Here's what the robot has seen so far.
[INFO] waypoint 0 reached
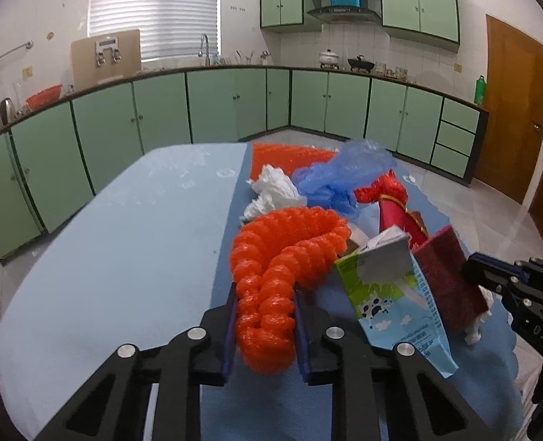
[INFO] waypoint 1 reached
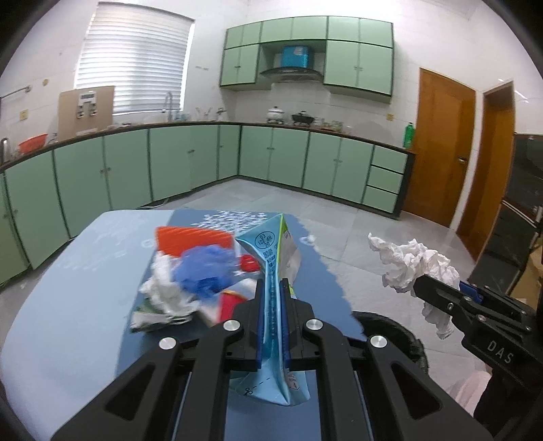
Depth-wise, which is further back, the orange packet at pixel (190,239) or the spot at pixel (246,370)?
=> The orange packet at pixel (190,239), I'd say.
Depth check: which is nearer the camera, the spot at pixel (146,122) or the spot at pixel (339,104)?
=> The spot at pixel (146,122) is closest.
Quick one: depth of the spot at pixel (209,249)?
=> Around 262 mm.
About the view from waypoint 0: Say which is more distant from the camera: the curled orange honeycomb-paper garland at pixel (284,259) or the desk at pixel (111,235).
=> That's the desk.
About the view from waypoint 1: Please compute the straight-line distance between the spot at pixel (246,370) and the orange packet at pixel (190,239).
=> 266 mm or so.
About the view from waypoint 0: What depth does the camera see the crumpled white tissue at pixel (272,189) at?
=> 226 mm.
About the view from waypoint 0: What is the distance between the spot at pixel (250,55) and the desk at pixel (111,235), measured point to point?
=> 2846 mm or so.
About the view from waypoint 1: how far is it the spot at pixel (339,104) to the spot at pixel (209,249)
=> Around 2693 mm, point to point.
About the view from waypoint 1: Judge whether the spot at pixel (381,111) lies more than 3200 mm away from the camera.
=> No.
